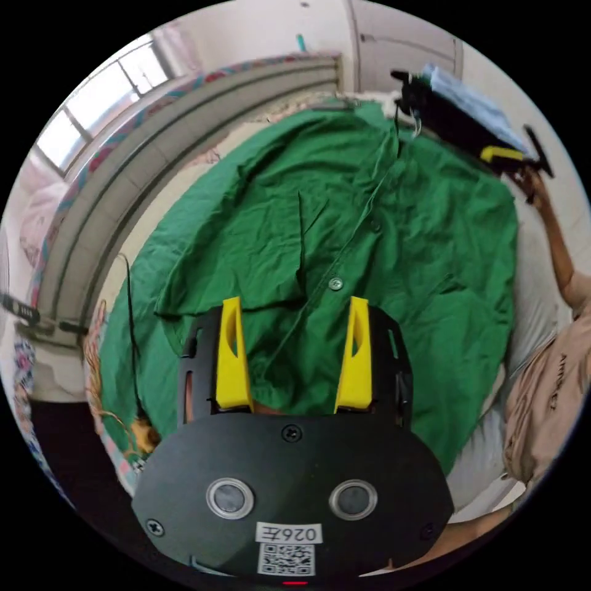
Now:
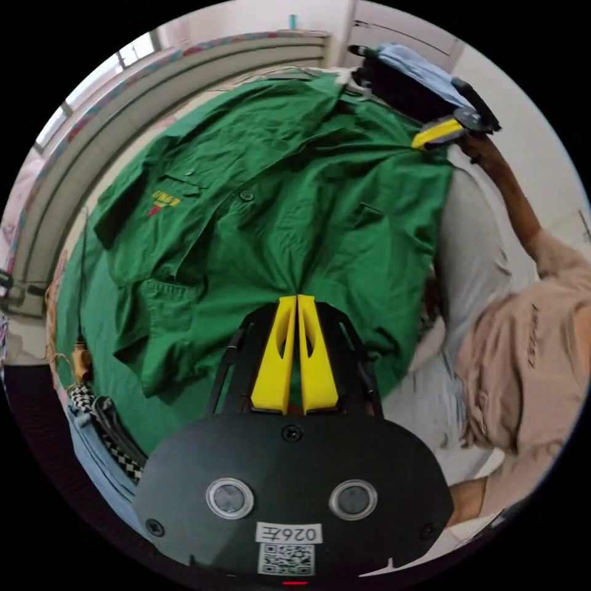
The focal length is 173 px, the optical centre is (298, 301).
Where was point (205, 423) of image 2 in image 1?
on the gripper
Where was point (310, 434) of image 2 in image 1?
on the gripper
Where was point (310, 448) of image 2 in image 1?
on the gripper
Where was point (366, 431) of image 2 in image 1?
on the gripper
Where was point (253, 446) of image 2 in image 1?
on the gripper
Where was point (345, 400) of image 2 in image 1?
on the gripper
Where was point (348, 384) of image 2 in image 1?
on the gripper
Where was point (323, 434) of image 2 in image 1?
on the gripper
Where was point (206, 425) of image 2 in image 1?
on the gripper
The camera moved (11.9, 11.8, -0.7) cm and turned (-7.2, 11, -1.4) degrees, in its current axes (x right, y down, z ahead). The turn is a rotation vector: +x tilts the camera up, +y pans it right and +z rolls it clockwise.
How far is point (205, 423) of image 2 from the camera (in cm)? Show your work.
In image 1: it moves with the camera, so can't triangulate
Depth ≈ 4.6 cm
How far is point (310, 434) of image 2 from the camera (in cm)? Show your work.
In image 1: it moves with the camera, so can't triangulate
Depth ≈ 4.5 cm
